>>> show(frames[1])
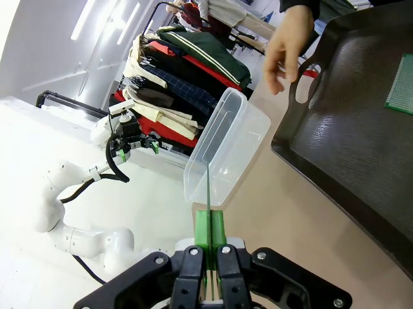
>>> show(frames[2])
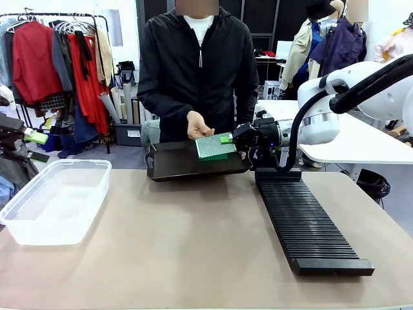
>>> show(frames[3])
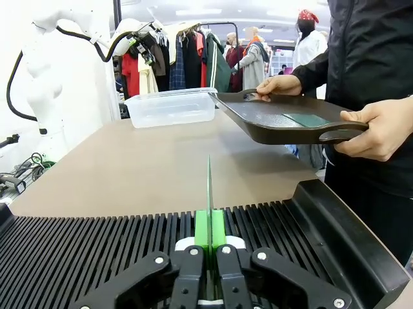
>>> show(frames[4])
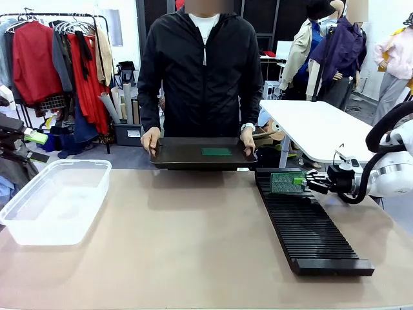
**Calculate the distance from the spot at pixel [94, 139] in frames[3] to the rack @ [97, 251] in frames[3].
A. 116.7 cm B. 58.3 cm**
B.

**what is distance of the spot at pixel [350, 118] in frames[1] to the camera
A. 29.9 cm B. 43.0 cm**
A.

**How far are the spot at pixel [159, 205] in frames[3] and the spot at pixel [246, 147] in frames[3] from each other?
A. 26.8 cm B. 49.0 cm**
A.

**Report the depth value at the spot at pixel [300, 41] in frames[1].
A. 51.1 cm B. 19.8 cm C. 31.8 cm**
C.

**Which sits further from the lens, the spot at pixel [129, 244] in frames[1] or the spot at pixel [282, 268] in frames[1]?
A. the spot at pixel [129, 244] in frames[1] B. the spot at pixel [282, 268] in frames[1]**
A.

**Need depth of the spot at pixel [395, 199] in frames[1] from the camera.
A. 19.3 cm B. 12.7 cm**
A.

